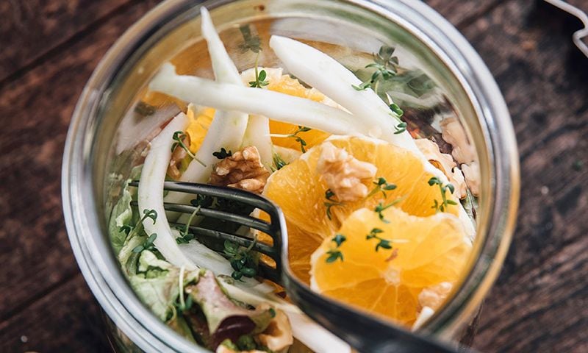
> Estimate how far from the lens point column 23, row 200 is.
around 15.3 in
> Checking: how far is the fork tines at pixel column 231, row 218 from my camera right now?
around 11.3 in
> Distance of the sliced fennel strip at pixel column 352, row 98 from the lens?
around 11.3 in
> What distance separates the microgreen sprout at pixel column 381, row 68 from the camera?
around 11.5 in
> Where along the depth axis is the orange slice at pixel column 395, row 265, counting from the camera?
around 10.4 in
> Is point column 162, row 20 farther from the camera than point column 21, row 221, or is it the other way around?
point column 21, row 221
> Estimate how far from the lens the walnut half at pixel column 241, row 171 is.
around 11.5 in
